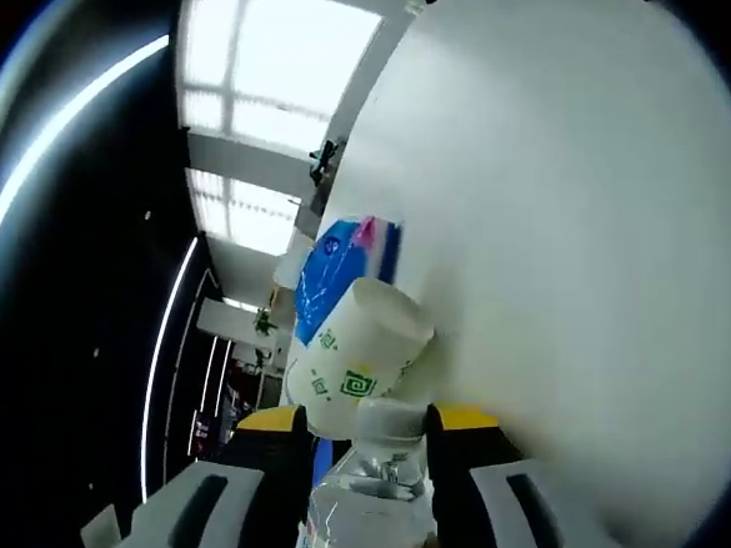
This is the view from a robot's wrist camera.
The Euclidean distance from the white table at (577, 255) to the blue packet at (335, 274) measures nineteen centimetres.
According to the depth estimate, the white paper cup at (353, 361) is thirteen centimetres from the camera.
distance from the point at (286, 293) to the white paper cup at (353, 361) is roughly three hundred nineteen centimetres
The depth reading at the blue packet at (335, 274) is twenty-three centimetres.
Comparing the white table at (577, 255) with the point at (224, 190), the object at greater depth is the point at (224, 190).
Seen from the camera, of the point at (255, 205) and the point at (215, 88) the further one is the point at (255, 205).
